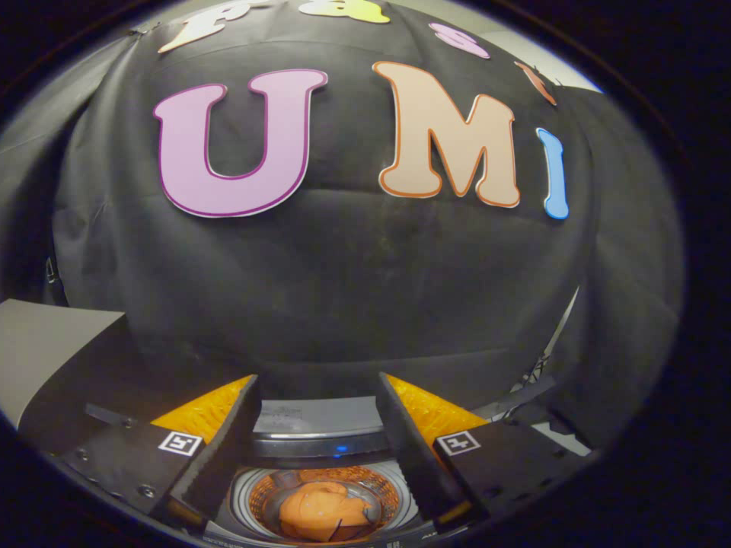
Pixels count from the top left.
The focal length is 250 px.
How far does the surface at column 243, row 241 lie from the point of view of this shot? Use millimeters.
332 millimeters
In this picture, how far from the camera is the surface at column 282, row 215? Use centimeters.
33.1 centimeters
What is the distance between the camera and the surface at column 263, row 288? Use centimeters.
36.6 centimeters
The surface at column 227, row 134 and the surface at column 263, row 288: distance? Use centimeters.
28.3 centimeters
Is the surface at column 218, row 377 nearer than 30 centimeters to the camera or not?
no
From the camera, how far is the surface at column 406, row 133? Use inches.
12.6 inches
